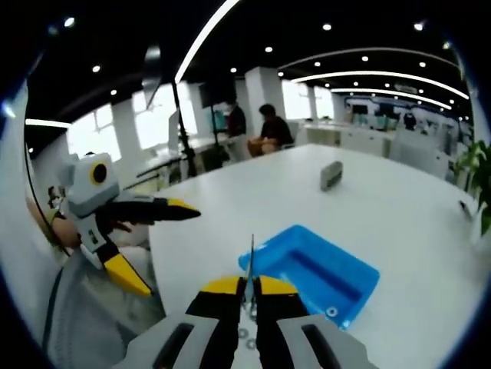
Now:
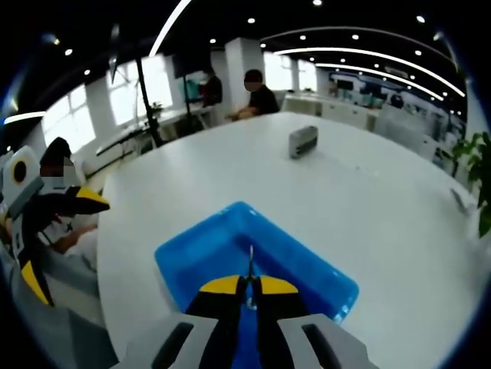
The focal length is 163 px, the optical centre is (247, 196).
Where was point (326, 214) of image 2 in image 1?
[353, 234]
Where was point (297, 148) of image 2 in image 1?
[327, 182]
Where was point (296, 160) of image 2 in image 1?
[326, 191]
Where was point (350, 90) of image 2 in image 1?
[365, 114]
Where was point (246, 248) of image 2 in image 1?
[299, 260]
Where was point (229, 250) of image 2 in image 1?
[286, 262]
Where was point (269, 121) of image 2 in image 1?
[297, 155]
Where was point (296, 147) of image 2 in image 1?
[327, 181]
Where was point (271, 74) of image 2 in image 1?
[290, 103]
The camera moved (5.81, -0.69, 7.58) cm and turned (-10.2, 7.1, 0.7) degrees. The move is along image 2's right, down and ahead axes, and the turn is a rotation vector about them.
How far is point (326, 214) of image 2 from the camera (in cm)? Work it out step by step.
Match in image 1: (353, 234)
Lens distortion: too large to triangulate
Depth by eye ≈ 24.4 cm
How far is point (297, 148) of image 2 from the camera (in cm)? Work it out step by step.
Match in image 1: (327, 182)
Lens distortion: too large to triangulate
Depth by eye ≈ 38.6 cm
